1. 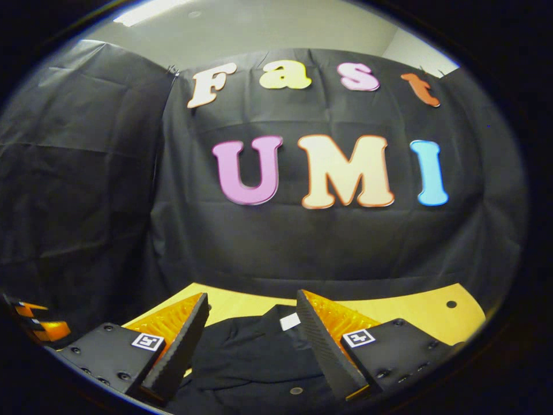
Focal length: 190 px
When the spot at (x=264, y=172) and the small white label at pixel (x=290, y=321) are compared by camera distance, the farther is the spot at (x=264, y=172).
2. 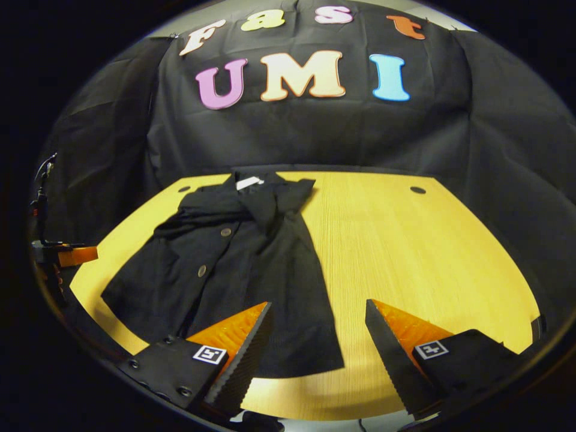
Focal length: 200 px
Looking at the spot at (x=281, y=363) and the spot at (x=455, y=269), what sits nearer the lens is the spot at (x=281, y=363).
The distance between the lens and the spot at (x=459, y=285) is 20.3 centimeters.
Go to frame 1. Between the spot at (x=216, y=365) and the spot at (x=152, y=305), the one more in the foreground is the spot at (x=216, y=365).
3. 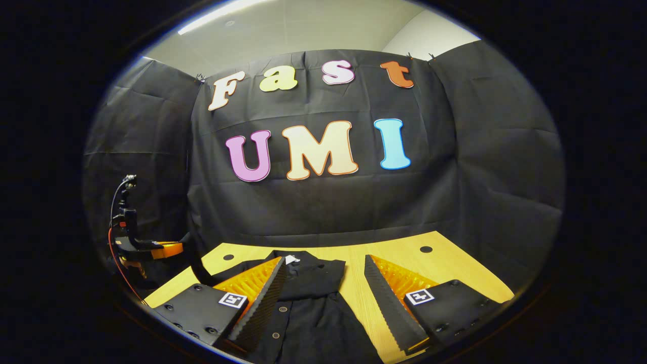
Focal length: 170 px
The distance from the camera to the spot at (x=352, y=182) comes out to 82.3 centimeters.
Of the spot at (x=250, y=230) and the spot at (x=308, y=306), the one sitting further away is the spot at (x=250, y=230).
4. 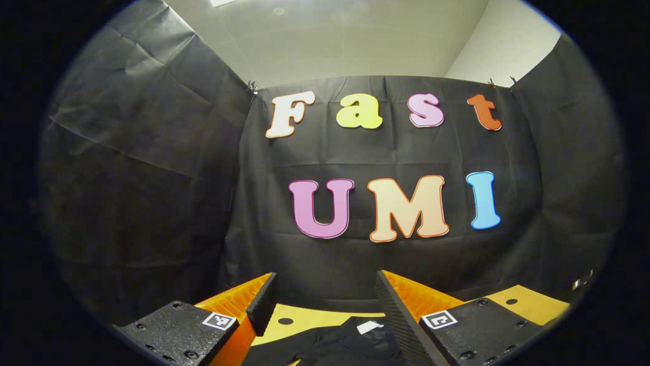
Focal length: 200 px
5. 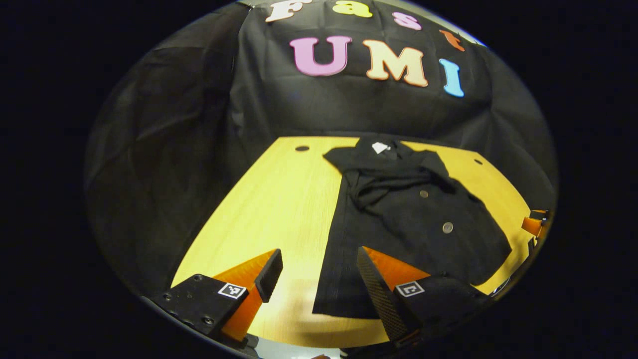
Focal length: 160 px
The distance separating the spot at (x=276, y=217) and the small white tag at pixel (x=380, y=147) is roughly 40.6 centimeters.
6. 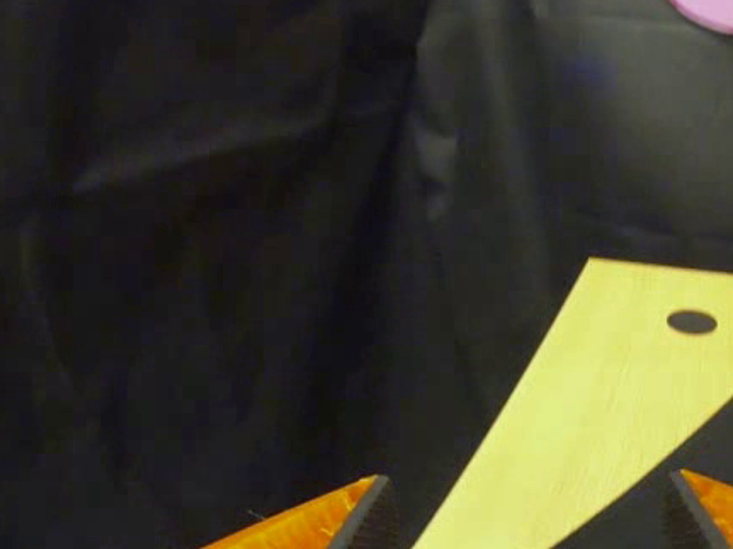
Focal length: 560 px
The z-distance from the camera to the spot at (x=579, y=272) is 83.1 centimeters.
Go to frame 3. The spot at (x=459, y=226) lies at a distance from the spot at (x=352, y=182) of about 82.4 centimeters.
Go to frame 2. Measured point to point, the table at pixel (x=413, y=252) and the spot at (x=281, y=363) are 28.6 centimeters apart.
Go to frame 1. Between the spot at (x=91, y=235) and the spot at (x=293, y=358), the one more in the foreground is the spot at (x=293, y=358).
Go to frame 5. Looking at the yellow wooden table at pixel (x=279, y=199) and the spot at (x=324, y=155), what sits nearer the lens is the yellow wooden table at pixel (x=279, y=199).
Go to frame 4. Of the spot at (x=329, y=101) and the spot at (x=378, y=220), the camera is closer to the spot at (x=378, y=220).
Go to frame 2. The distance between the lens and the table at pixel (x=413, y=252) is 28.7 centimeters.
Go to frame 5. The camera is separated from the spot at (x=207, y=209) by 50.6 centimeters.
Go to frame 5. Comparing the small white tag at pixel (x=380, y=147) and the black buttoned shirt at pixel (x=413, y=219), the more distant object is the small white tag.
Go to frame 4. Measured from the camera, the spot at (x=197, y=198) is 68.3 centimeters away.
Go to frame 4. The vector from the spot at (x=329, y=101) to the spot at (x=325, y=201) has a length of 60.2 centimeters.
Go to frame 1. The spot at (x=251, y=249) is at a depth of 75.2 centimeters.
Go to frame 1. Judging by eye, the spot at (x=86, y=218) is 39.7 centimeters from the camera.
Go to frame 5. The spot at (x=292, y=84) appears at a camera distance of 63.4 centimeters.
